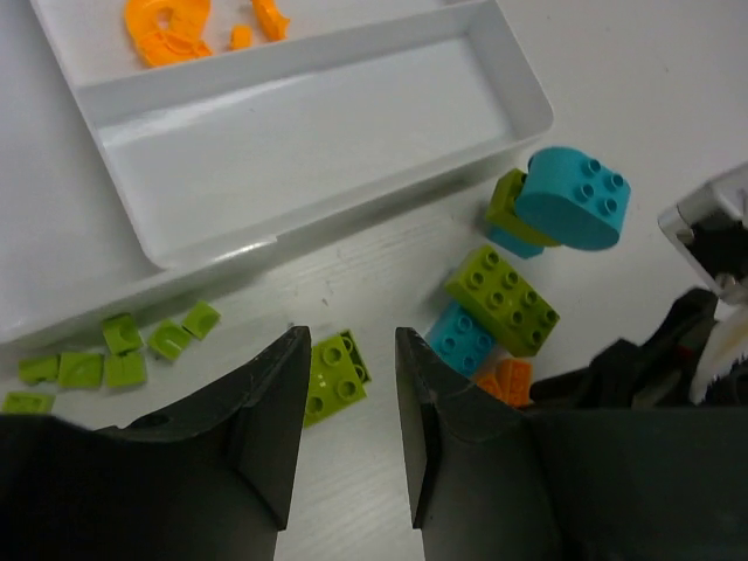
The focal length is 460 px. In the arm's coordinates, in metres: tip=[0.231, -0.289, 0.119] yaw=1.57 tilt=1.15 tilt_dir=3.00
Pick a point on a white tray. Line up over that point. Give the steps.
White tray: pixel (231, 151)
Where the gripper would land: (326, 353)
Offset right in the picture ≈ -0.048 m
Offset up in the picture ≈ 0.119 m
Picture right, in the arm's axes = (cos(yaw), sin(yaw)) = (cos(1.57), sin(1.57)) = (0.001, 1.000)
Picture up, in the arm's axes = (-sin(yaw), cos(yaw)) = (-1.000, 0.001)
Move = offset right * picture right + offset up * picture up = -0.048 * (0.001, 1.000) + 0.119 * (-1.000, 0.001) = (-0.119, -0.048) m
New position = tip + move = (0.231, -0.289) + (-0.119, -0.048) = (0.112, -0.337) m
Distance to move = sqrt((-0.119)^2 + (-0.048)^2) = 0.128 m
Lined up already (within 0.02 m)? 0.128 >= 0.02, so no
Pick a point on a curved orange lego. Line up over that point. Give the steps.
Curved orange lego: pixel (274, 22)
Where the gripper would land: (326, 353)
Offset right in the picture ≈ -0.030 m
Offset up in the picture ≈ 0.196 m
Picture right, in the arm's axes = (cos(yaw), sin(yaw)) = (cos(1.57), sin(1.57)) = (0.001, 1.000)
Picture up, in the arm's axes = (-sin(yaw), cos(yaw)) = (-1.000, 0.001)
Move = offset right * picture right + offset up * picture up = -0.030 * (0.001, 1.000) + 0.196 * (-1.000, 0.001) = (-0.196, -0.030) m
New position = tip + move = (0.231, -0.289) + (-0.196, -0.030) = (0.035, -0.319) m
Distance to move = sqrt((-0.196)^2 + (-0.030)^2) = 0.198 m
Lined up already (within 0.02 m)? 0.198 >= 0.02, so no
